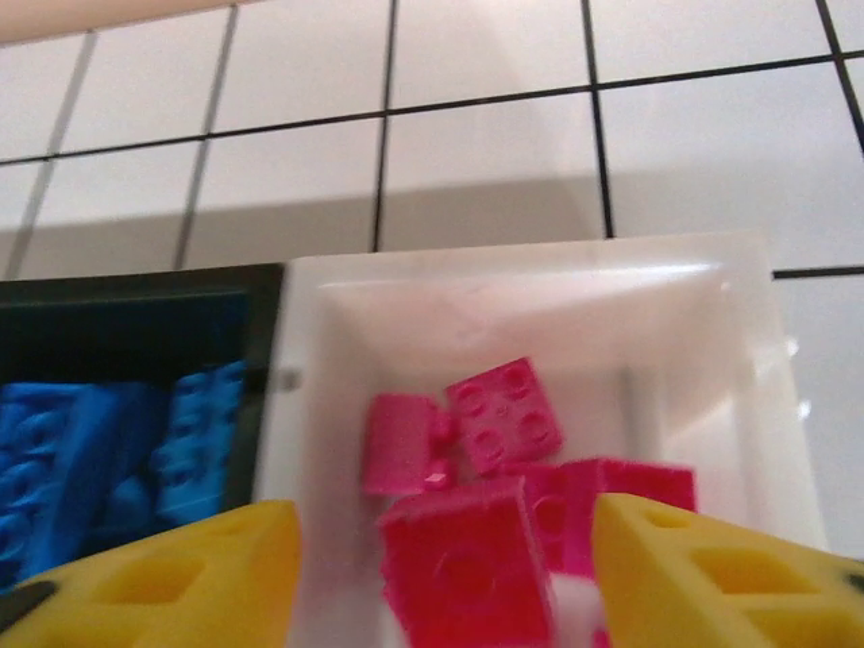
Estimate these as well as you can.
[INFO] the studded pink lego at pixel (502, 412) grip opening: 31 mm
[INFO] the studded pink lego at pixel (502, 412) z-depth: 178 mm
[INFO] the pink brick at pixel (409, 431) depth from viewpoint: 170 mm
